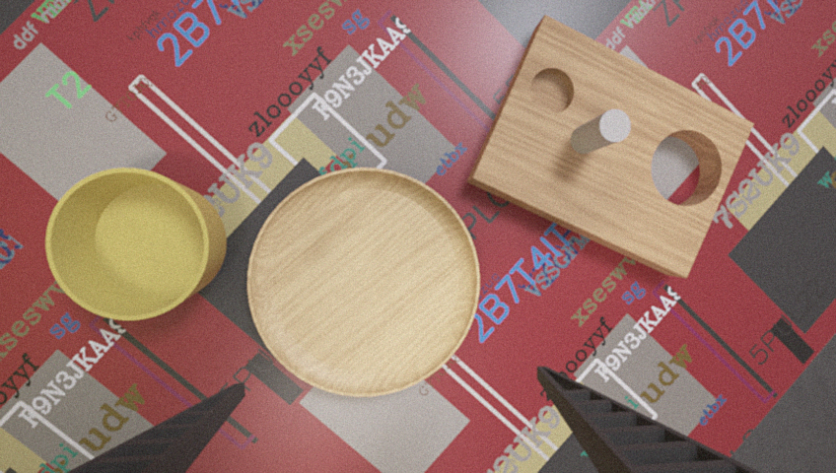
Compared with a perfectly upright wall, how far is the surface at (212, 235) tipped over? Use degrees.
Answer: 8
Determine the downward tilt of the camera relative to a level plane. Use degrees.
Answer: 85
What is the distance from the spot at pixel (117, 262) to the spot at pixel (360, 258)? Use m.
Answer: 0.13
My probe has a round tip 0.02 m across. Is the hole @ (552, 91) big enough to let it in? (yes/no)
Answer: yes
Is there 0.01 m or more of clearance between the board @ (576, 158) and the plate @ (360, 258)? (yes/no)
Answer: yes
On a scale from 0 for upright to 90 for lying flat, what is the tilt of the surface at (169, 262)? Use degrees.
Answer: 90
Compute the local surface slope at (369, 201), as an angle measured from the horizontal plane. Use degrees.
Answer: 0
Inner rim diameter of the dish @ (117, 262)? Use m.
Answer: 0.07
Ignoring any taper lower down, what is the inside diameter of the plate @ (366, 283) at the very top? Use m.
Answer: 0.13
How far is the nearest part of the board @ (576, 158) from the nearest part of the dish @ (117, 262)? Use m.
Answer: 0.14
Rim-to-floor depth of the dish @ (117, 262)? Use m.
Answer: 0.02
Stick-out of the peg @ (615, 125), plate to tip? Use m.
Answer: 0.03
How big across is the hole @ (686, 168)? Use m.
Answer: 0.05
